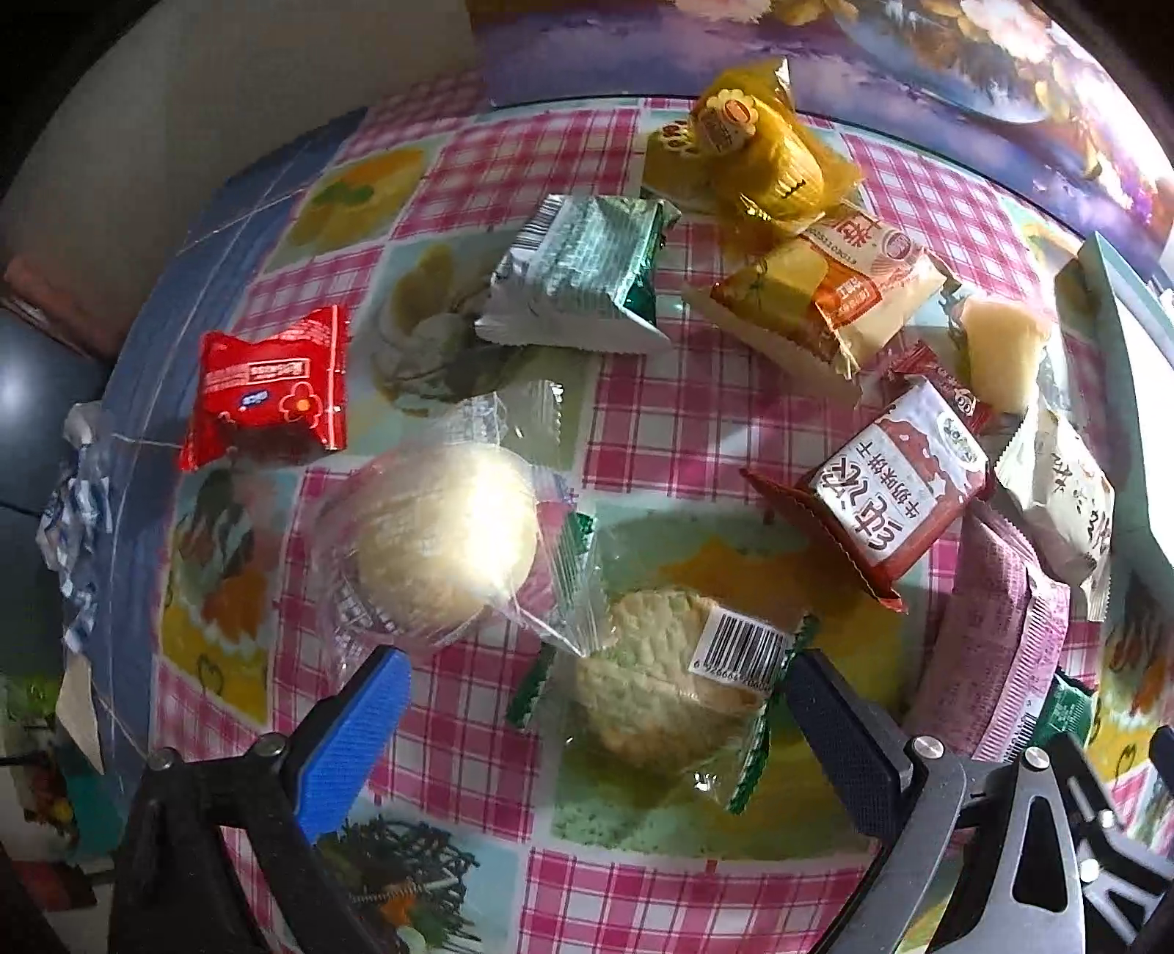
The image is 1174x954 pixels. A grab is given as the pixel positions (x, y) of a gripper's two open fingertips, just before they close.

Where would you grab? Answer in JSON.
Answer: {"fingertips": [[485, 296], [681, 301]]}

